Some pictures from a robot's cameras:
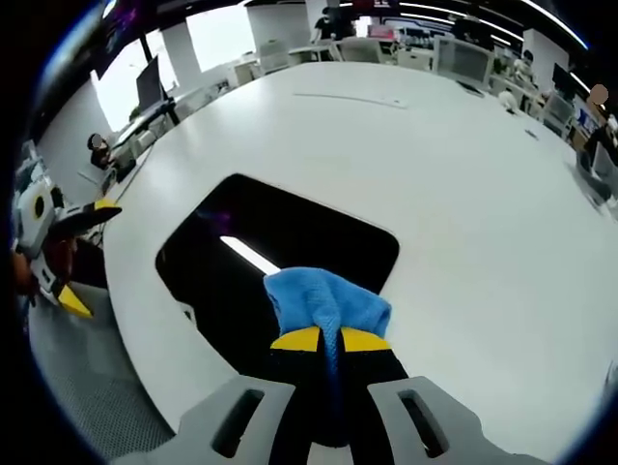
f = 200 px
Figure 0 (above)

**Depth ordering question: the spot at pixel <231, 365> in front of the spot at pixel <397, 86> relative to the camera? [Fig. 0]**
Yes.

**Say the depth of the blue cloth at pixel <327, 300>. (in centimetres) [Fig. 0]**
11.9

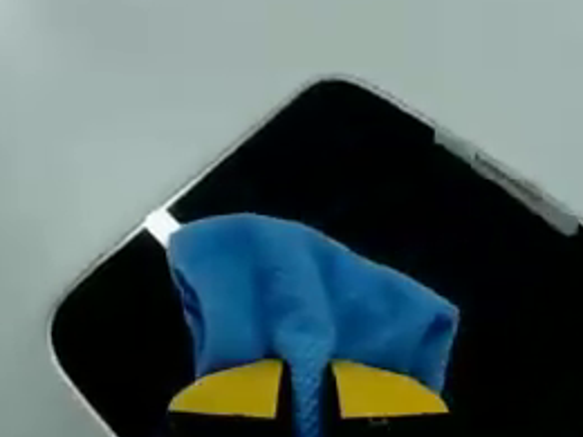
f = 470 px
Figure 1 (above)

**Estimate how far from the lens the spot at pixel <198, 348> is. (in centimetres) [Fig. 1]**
12.1

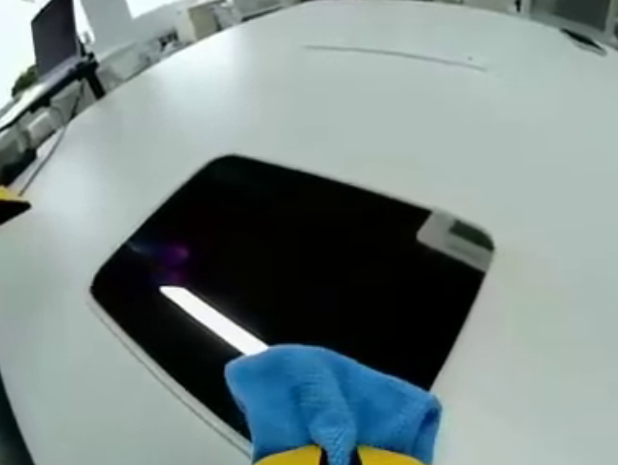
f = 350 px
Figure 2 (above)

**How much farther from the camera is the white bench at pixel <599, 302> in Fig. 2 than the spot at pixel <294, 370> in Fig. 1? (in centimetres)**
2.9

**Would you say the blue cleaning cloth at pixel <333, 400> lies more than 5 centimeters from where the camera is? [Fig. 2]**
Yes.

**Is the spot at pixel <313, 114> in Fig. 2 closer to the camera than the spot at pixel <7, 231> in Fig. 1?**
No.

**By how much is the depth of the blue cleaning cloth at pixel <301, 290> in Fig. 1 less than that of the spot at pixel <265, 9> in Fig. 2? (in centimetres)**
296.1

